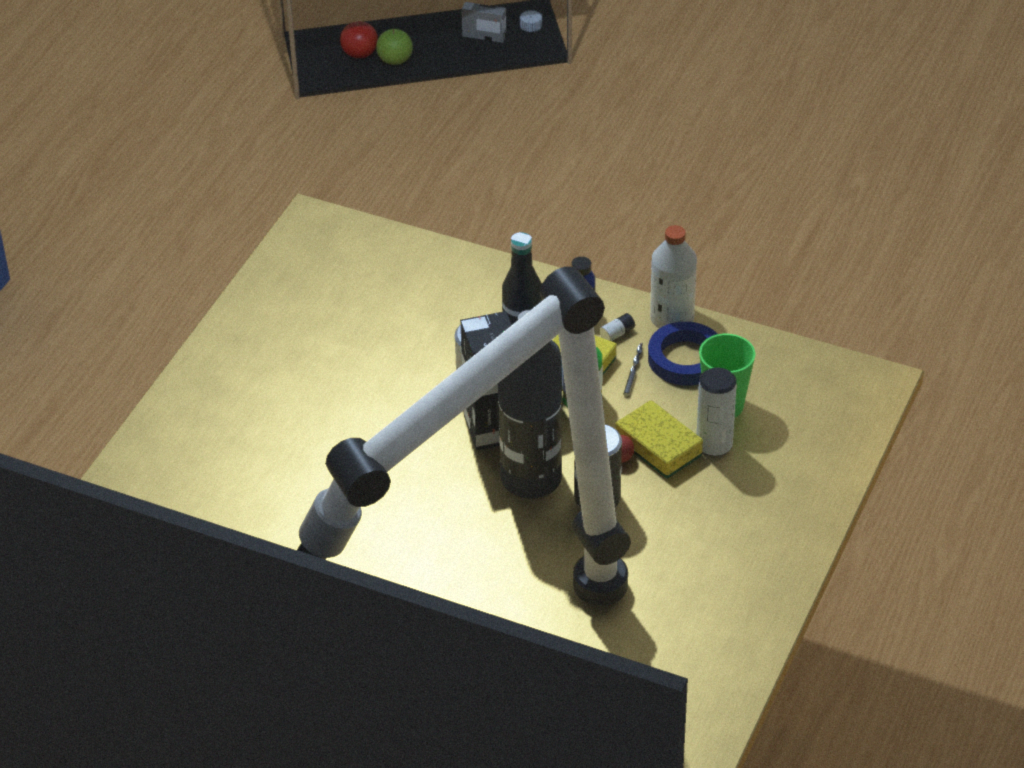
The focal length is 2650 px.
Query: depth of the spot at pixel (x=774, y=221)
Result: about 16.8 feet
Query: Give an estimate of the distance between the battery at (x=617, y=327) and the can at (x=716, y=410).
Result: about 1.0 feet
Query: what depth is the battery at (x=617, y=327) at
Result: about 13.1 feet
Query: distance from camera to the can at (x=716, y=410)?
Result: about 12.3 feet
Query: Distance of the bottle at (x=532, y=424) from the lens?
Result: about 12.0 feet
